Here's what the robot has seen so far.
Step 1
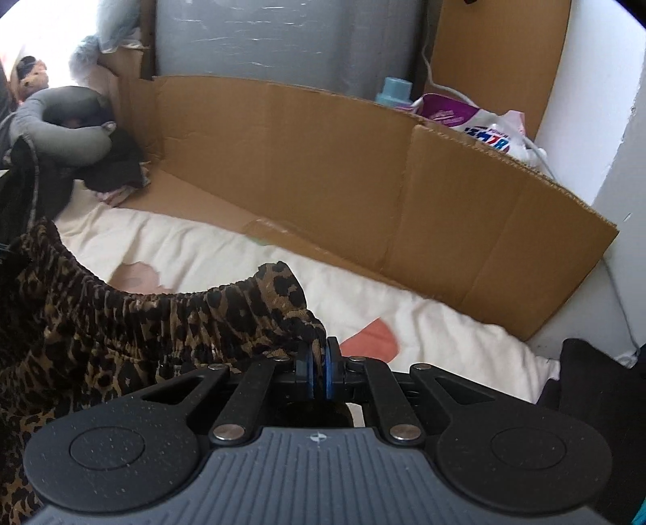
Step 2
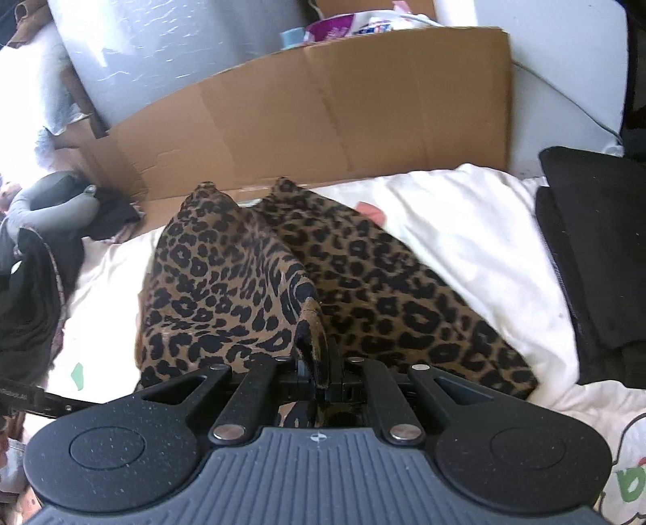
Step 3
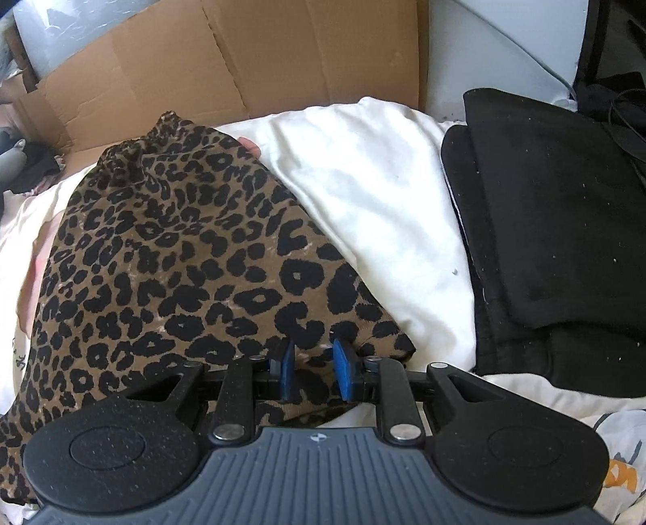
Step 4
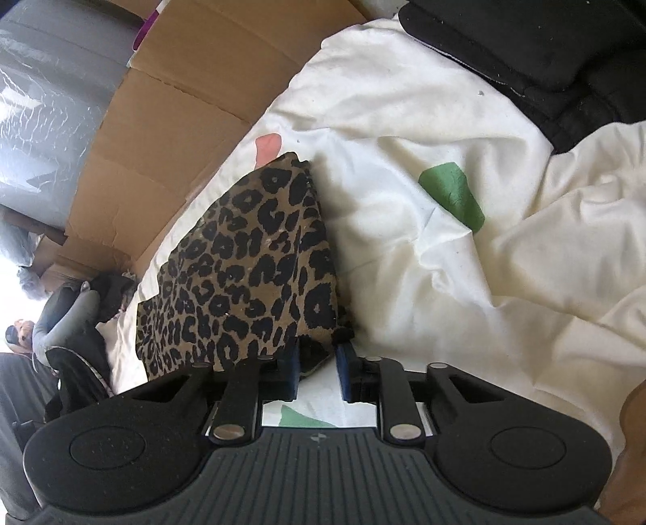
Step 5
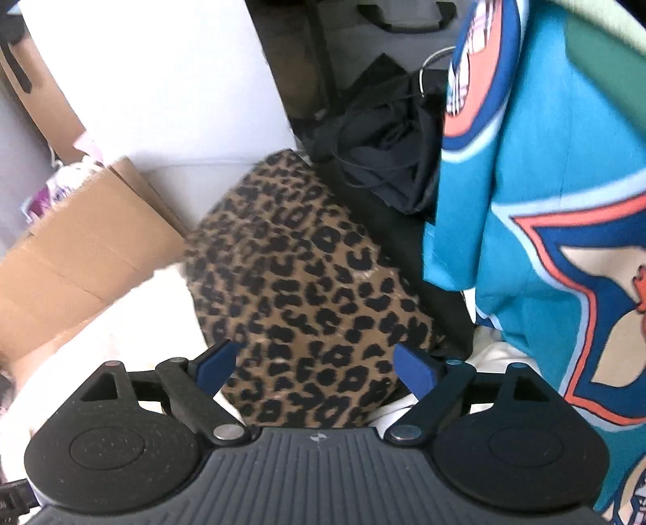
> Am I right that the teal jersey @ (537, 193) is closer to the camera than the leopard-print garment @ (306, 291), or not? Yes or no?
yes
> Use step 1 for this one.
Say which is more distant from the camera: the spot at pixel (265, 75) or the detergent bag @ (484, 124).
When the spot at pixel (265, 75) and the detergent bag @ (484, 124) are compared by camera distance, the farther is the spot at pixel (265, 75).
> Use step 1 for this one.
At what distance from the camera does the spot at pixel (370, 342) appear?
The distance between the lens and the spot at pixel (370, 342) is 31.0 cm.
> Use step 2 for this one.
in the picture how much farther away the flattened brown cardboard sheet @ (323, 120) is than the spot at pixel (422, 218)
The additional distance from the camera to the flattened brown cardboard sheet @ (323, 120), beyond the spot at pixel (422, 218), is 5.1 cm.
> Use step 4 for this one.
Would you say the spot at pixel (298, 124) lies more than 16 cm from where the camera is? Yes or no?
yes
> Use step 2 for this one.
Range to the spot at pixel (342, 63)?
The distance between the camera and the spot at pixel (342, 63) comes out to 27.2 cm.
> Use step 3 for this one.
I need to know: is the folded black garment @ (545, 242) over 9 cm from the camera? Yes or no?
yes
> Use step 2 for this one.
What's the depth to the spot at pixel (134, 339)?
Seen from the camera, the spot at pixel (134, 339) lies at a depth of 33.0 cm.
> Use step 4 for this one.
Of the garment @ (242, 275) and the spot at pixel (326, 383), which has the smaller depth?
Weighing the garment @ (242, 275) against the spot at pixel (326, 383) for camera distance, the nearer is the spot at pixel (326, 383).
